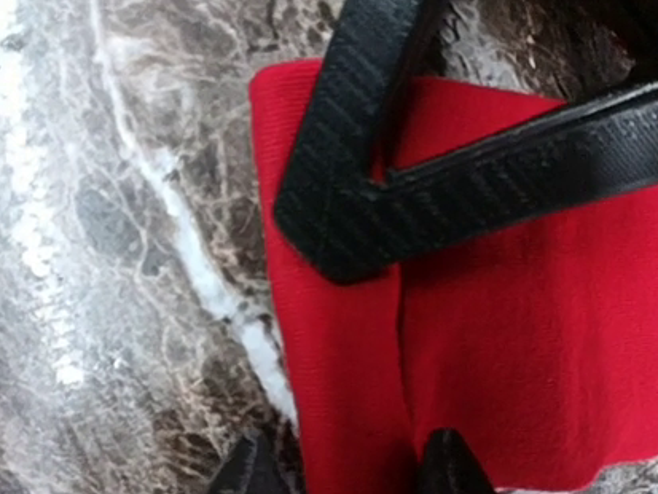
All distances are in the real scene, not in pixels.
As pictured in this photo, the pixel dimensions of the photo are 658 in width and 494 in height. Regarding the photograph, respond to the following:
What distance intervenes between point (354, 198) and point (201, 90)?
0.035m

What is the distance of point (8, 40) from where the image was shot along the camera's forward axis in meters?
0.081

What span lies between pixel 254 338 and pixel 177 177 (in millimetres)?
31

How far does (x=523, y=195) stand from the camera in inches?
2.59

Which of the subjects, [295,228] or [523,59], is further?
[523,59]

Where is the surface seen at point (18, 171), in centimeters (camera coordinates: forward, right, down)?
(8.3, -5.3, -1.3)

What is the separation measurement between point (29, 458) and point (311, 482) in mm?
53

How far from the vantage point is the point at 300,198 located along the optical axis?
0.079 m

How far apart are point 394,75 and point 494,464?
0.074 m

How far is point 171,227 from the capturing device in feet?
0.295

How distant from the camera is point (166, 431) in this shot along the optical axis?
3.62 inches

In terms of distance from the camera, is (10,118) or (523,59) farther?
(523,59)

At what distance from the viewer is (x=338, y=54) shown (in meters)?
0.068

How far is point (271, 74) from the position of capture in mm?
83

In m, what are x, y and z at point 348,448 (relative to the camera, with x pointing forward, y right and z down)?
(0.085, 0.003, 0.033)

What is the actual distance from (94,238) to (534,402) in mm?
85

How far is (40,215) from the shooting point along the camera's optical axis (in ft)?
0.277

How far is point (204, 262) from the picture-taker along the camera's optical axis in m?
0.092

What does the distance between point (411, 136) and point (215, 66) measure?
3.6 centimetres

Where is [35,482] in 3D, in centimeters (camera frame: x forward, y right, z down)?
(8.7, -5.6, 4.4)
